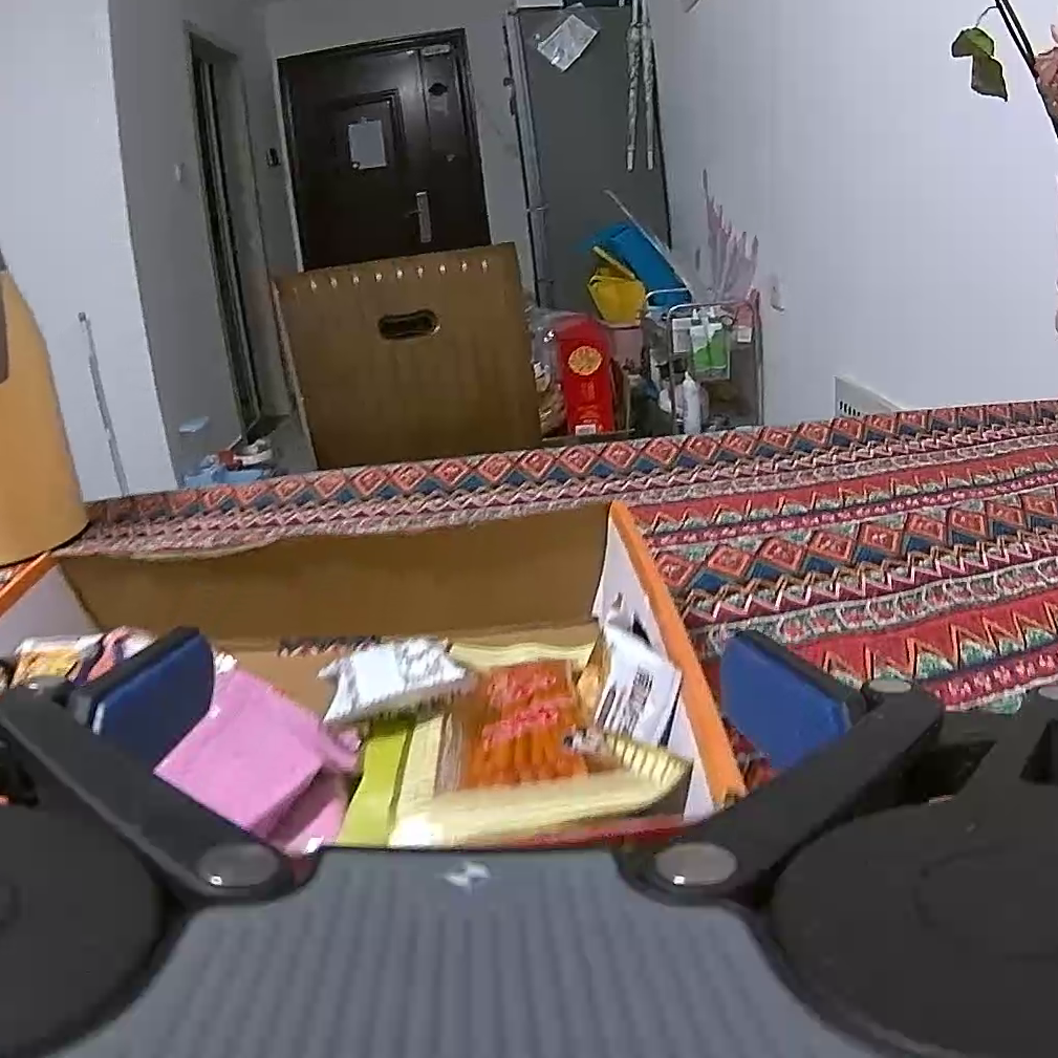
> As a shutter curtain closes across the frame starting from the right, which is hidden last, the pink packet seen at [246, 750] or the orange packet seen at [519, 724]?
the pink packet
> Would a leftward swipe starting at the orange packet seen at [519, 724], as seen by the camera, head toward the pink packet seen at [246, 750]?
yes
